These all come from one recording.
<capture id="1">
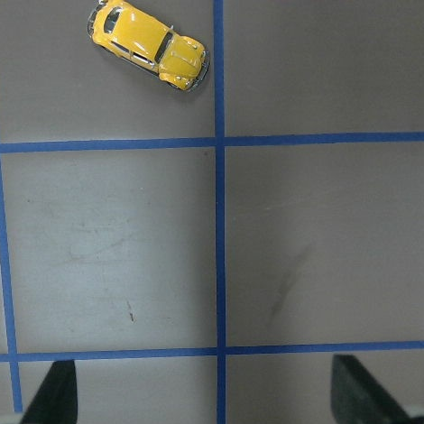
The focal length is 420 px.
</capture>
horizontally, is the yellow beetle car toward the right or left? left
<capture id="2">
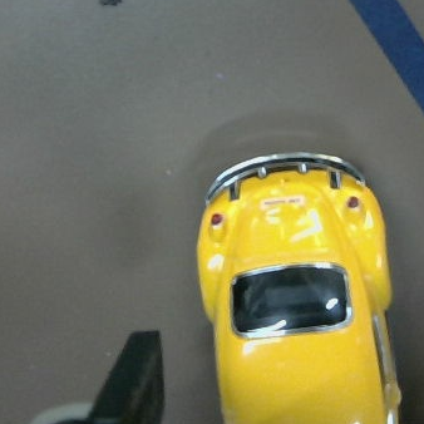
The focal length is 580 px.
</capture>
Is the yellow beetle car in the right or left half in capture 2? right
